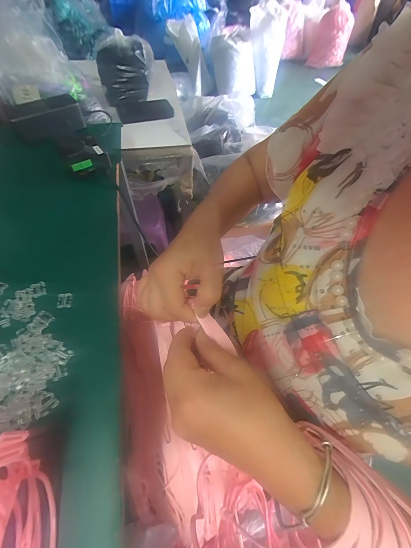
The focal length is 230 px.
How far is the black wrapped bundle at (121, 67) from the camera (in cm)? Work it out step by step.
Opposite edges: (116, 28), (116, 106)
Real size ≈ 22.0 cm
Size in the image = 106 − 28 = 78 px
Distance from the camera = focal length × real size / size in the image = 230 × 22.0 / 78 = 64.9 cm
